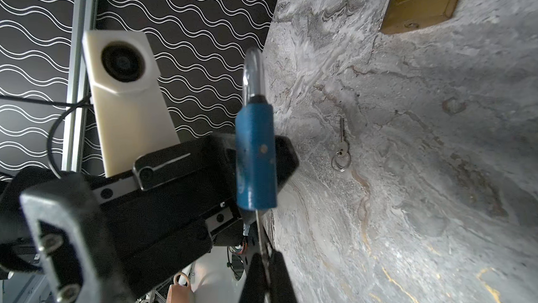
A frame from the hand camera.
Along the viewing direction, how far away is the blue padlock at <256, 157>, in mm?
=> 70 millimeters, roughly.
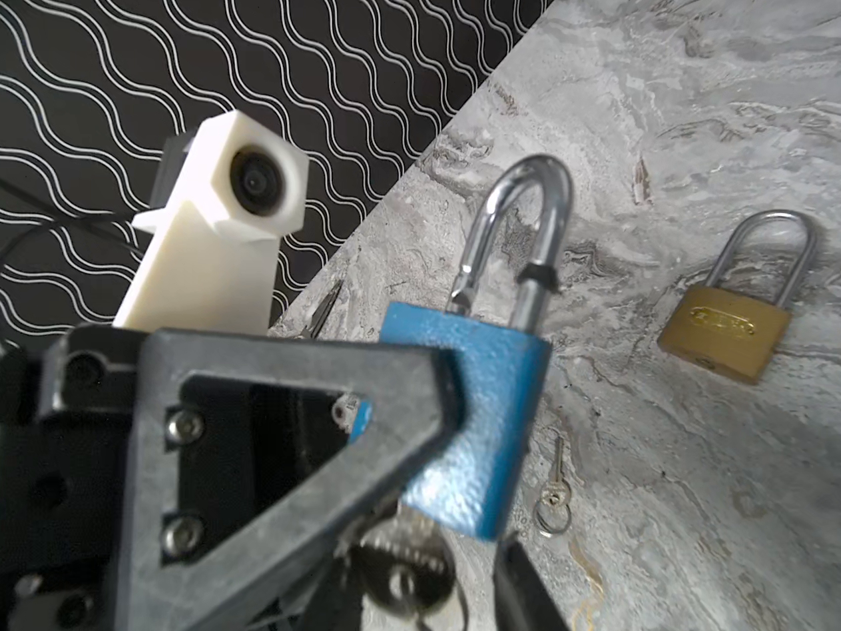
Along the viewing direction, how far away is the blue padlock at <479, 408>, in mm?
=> 79 millimeters, roughly.
